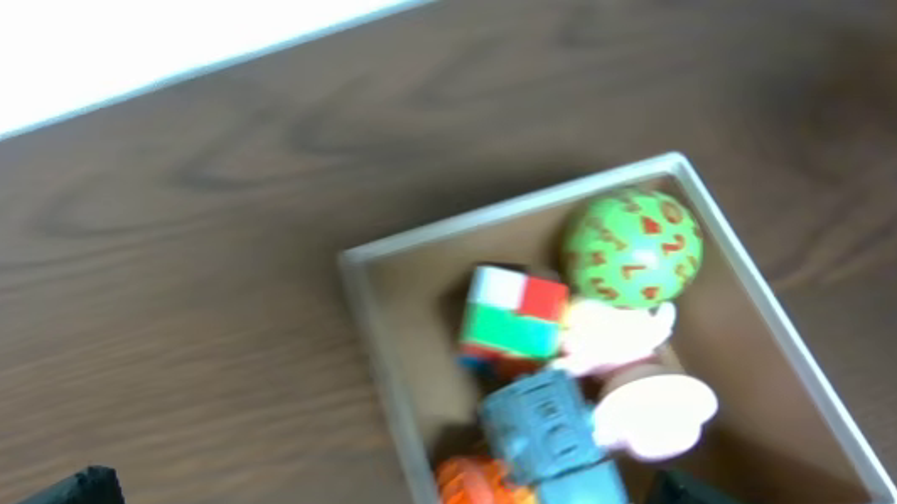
<question>width of the colour cube at (510, 343)?</question>
<answer>2.1 in.</answer>
